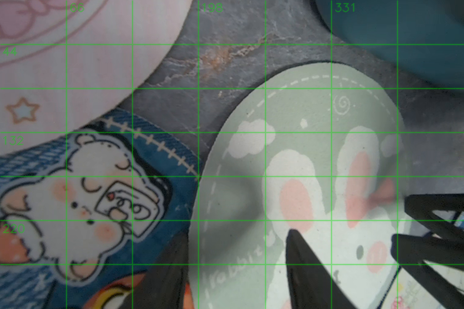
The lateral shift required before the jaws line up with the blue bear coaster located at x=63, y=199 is 66 millimeters to the left.
